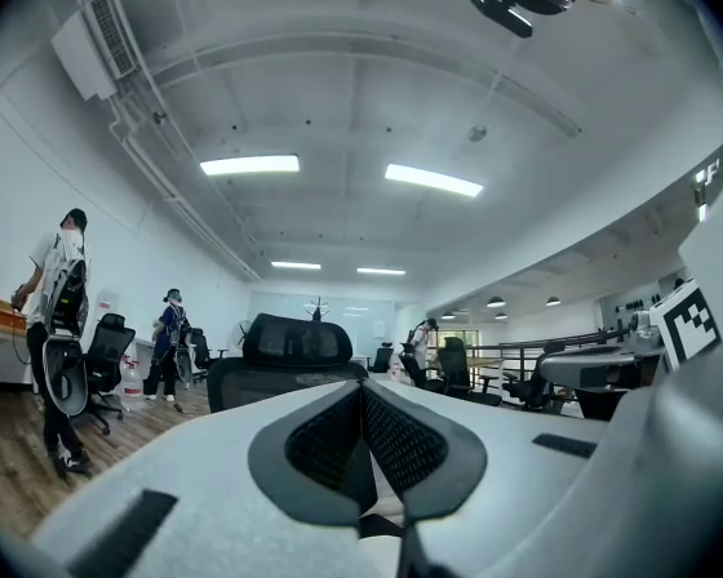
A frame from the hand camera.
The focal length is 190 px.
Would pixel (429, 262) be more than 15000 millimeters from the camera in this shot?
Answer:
No.
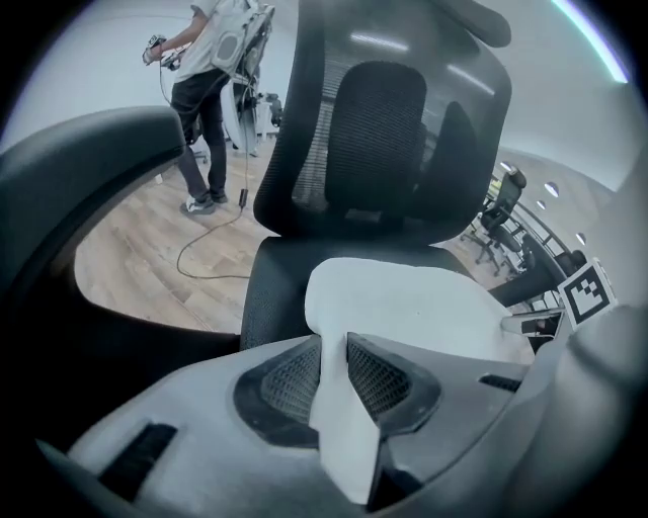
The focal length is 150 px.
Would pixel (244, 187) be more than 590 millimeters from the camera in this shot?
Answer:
Yes.
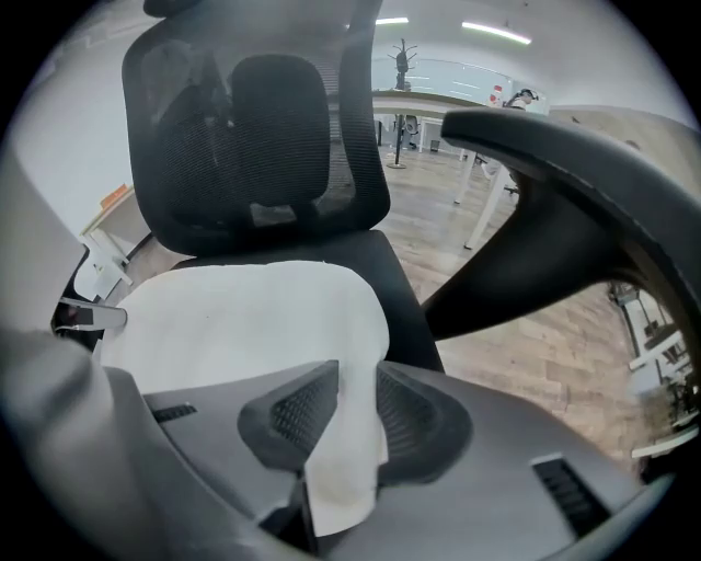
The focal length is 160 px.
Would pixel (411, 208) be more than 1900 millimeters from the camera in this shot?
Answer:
No.
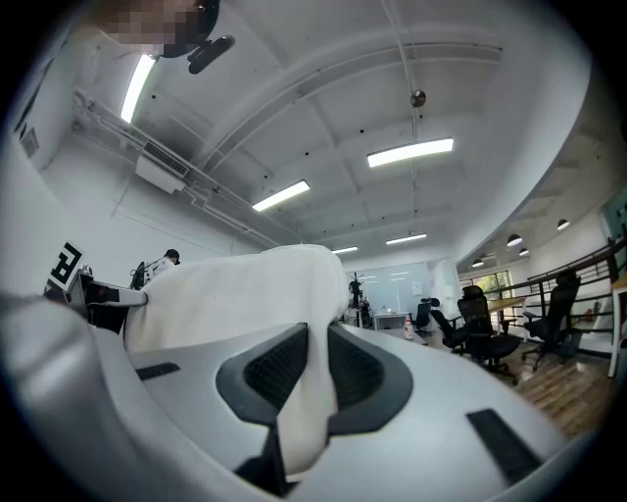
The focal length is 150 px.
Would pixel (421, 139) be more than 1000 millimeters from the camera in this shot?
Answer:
Yes.
